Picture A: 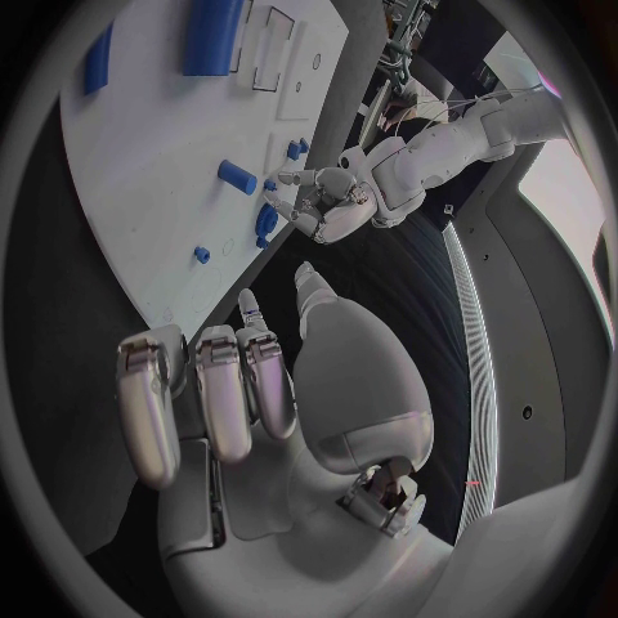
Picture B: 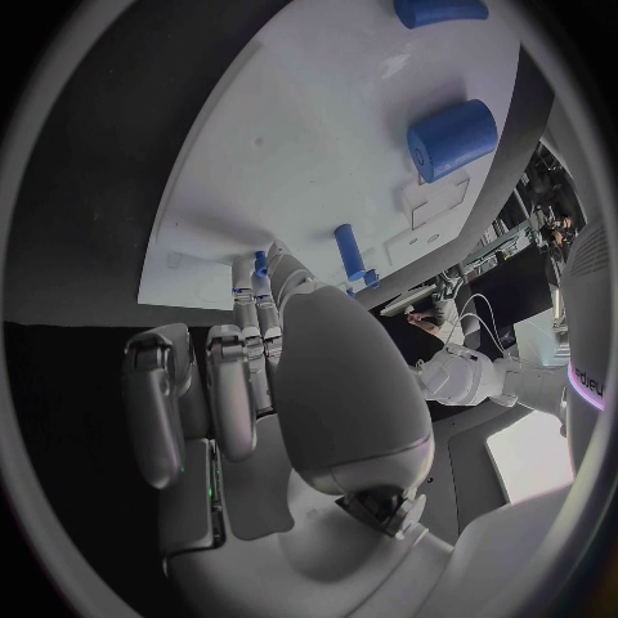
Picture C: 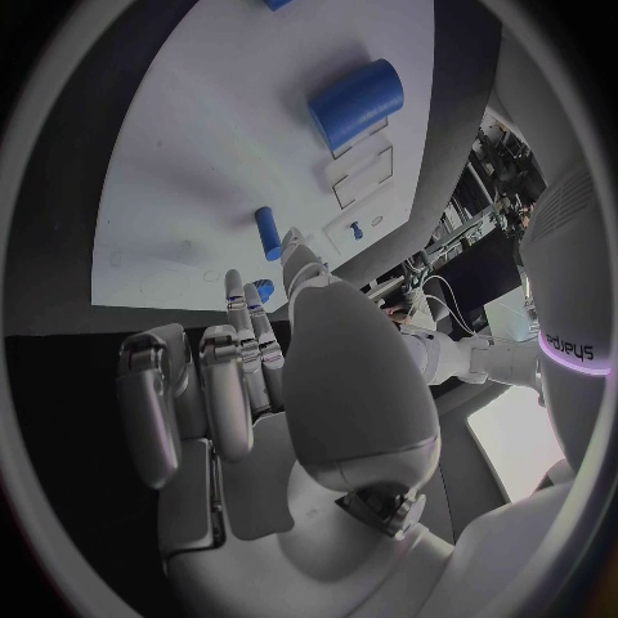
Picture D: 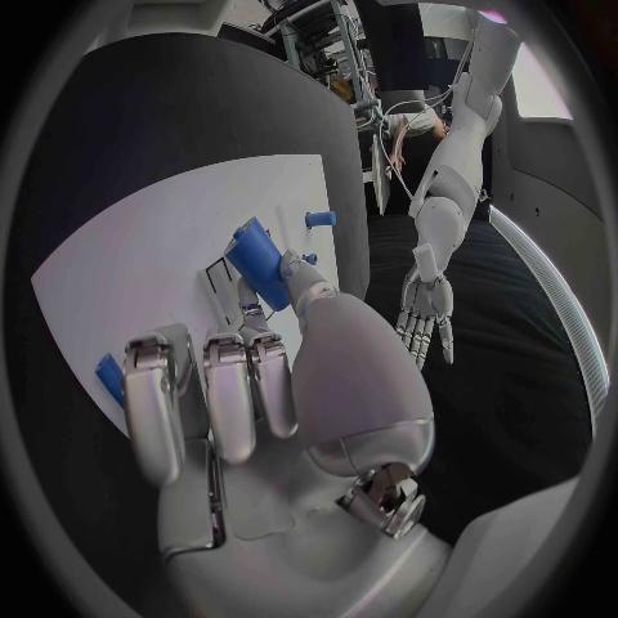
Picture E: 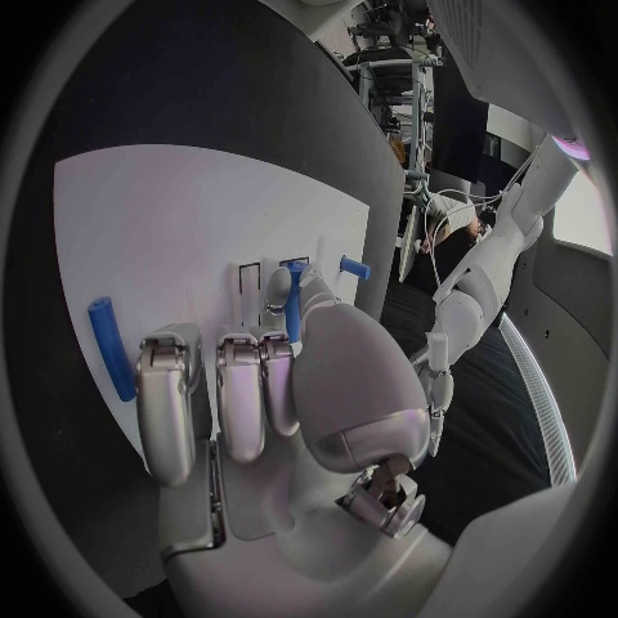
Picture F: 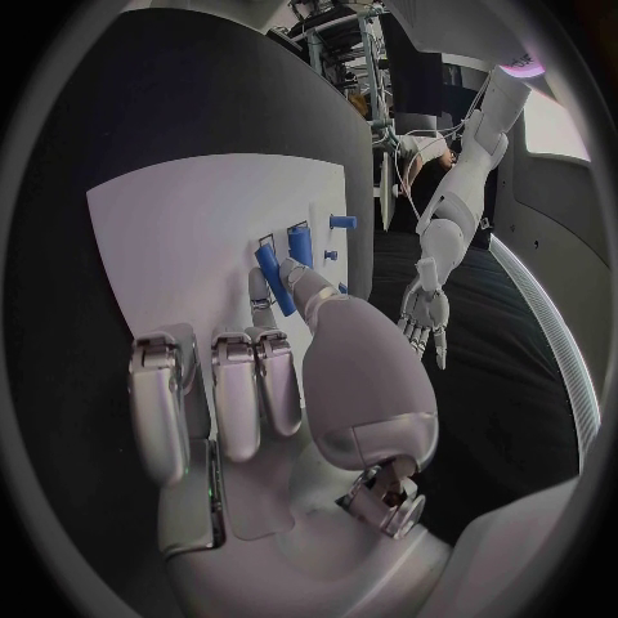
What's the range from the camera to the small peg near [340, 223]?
About 265 mm.
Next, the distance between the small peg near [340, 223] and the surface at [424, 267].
About 167 mm.
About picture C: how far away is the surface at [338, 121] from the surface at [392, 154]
About 82 mm.
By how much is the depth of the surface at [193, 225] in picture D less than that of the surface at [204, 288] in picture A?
103 mm.
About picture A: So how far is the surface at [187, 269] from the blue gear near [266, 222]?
About 164 mm.
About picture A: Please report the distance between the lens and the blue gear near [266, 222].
About 287 mm.
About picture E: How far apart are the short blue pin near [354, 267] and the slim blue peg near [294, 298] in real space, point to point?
About 124 mm.
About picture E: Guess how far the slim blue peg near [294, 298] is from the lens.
About 147 mm.
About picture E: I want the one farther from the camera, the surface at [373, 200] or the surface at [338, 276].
The surface at [373, 200].
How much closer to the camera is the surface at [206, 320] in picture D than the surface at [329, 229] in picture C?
99 mm.
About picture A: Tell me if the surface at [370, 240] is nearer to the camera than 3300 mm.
Yes.
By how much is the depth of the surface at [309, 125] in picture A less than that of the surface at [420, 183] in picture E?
609 mm.
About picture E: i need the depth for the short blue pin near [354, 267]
About 234 mm.
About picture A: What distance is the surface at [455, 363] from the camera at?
About 1044 mm.
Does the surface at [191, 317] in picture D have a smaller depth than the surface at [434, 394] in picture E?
Yes.
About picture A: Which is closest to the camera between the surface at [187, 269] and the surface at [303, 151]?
The surface at [187, 269].
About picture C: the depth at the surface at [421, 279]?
About 920 mm.
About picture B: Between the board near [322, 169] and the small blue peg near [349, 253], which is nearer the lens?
The board.
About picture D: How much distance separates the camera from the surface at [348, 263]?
About 460 mm.
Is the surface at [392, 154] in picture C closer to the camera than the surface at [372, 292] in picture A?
Yes.
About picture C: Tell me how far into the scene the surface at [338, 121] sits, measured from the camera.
About 81 mm.
